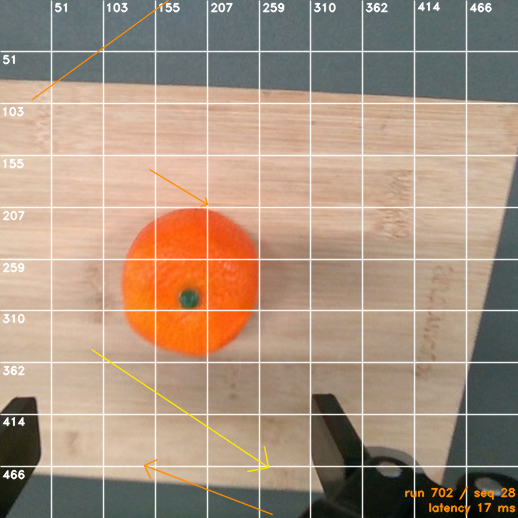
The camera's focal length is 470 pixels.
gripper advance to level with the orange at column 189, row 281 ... 40 mm
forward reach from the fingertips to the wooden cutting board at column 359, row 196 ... 84 mm
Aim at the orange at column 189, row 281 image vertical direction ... up
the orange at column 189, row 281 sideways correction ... 3 mm right
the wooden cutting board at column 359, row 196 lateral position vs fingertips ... 89 mm right
